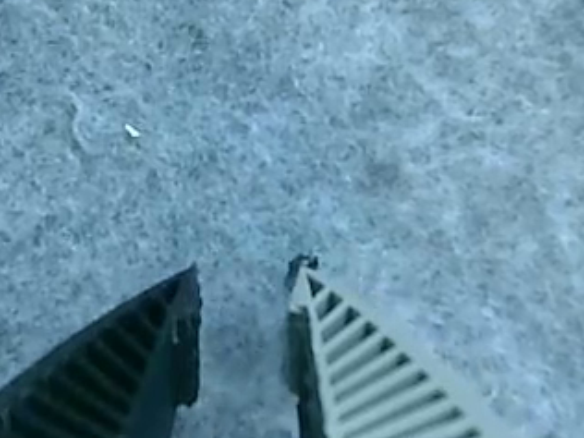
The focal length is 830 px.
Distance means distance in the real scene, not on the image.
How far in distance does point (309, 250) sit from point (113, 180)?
0.115 feet

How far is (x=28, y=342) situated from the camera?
0.139m

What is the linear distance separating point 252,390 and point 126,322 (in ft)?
0.095

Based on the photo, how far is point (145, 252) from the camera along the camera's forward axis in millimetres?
138

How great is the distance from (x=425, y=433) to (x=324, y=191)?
49 millimetres

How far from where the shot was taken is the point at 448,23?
0.444 feet

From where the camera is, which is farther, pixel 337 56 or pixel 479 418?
pixel 337 56

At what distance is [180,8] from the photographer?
13.9 cm

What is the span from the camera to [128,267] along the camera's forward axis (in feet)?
0.452

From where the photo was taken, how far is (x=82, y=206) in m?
0.139

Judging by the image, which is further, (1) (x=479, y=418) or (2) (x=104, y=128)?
(2) (x=104, y=128)

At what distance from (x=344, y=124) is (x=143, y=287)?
0.139 ft

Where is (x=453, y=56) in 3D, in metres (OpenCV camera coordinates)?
(0.026, -0.026, 0.135)

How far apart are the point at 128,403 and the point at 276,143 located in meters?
0.053

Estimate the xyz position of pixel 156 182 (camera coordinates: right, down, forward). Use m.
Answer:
(-0.023, -0.006, 0.138)

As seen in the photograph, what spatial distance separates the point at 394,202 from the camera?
135 mm

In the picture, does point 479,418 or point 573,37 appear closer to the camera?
point 479,418

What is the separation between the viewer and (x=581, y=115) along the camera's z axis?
5.26 inches

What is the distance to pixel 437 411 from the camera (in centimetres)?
9.9

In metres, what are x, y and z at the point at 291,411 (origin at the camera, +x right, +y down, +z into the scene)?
(0.000, 0.030, 0.133)
